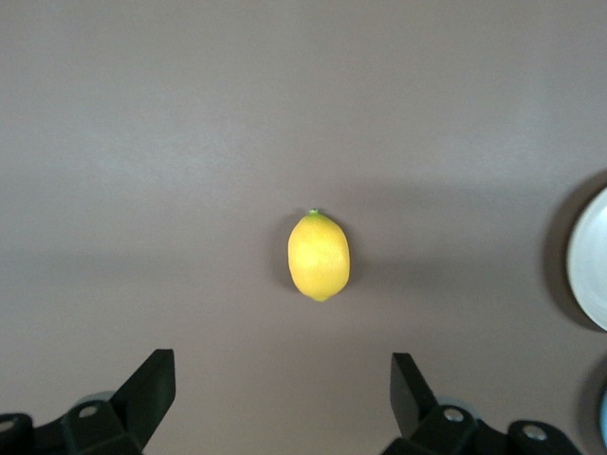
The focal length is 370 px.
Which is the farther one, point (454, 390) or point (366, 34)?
point (454, 390)

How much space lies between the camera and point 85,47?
0.38 meters

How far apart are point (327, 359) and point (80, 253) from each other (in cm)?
30.6

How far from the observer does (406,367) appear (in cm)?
13.6

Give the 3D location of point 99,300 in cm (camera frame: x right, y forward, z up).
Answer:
(-23.6, 41.5, -7.8)

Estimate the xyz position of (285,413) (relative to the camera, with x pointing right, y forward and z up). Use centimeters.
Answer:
(-2.5, 44.0, -21.9)

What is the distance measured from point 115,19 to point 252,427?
1.566ft

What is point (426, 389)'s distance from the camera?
0.400 feet

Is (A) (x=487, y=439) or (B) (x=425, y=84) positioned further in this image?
(B) (x=425, y=84)

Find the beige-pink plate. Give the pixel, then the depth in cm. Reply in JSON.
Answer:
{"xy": [590, 261], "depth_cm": 40.7}

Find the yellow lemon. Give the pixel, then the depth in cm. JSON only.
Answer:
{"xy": [319, 256], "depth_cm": 35.4}

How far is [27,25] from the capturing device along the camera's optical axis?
0.37 meters

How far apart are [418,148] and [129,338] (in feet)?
1.28

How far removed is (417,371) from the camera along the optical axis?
0.13m

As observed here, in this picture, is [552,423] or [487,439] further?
[552,423]

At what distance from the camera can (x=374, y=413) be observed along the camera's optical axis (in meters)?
0.44

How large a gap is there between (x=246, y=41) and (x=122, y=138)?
6.55 inches

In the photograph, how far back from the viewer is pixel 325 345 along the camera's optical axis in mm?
429

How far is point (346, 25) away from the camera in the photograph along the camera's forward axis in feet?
1.25
